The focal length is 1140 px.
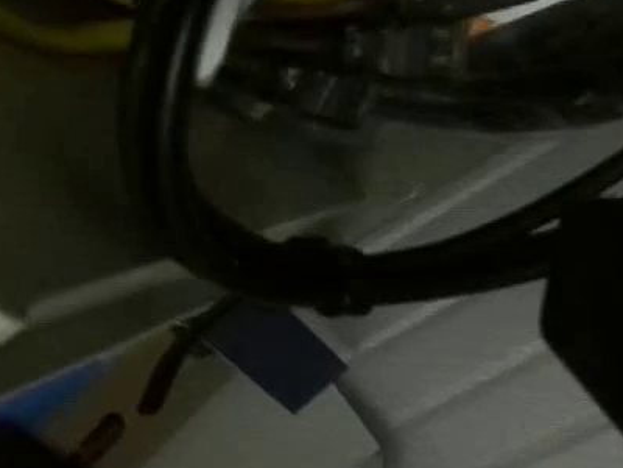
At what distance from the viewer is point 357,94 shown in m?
0.284

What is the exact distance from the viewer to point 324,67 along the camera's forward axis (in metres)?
0.280

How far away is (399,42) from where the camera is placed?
28.6 cm

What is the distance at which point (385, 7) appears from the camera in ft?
0.924

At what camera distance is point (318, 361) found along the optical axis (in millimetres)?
364

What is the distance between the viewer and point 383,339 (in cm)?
39.6

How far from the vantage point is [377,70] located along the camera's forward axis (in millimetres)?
286
